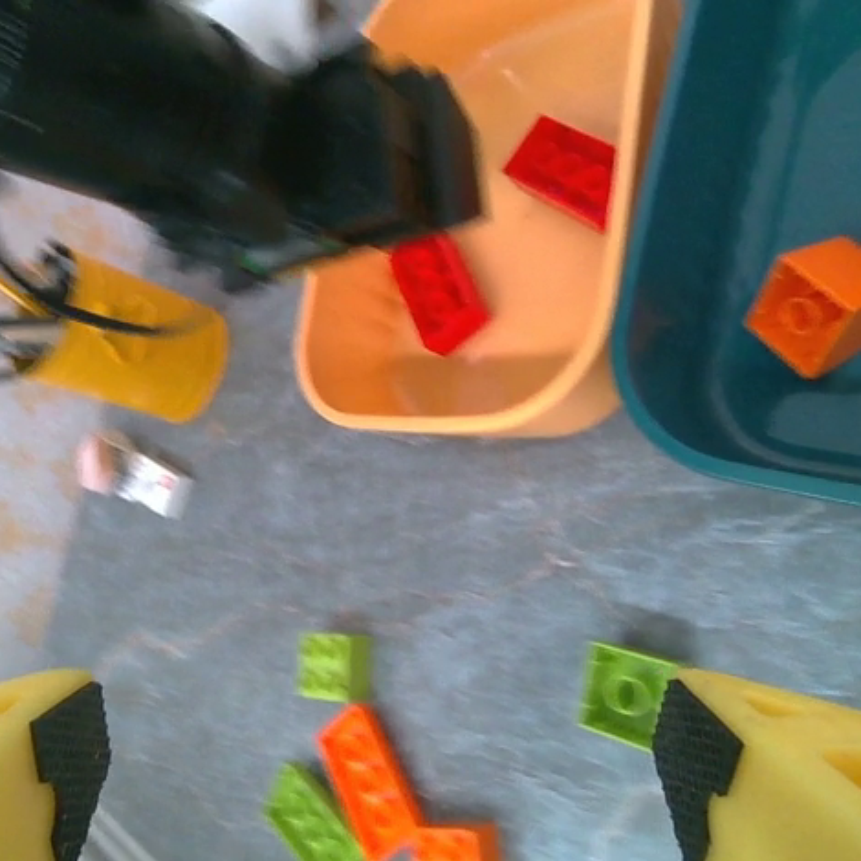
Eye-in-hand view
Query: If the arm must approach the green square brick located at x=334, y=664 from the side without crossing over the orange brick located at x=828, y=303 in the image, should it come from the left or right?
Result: left
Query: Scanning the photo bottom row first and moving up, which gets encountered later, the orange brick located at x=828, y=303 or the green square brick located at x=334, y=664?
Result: the orange brick
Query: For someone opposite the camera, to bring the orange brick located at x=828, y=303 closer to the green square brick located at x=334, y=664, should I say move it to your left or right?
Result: right
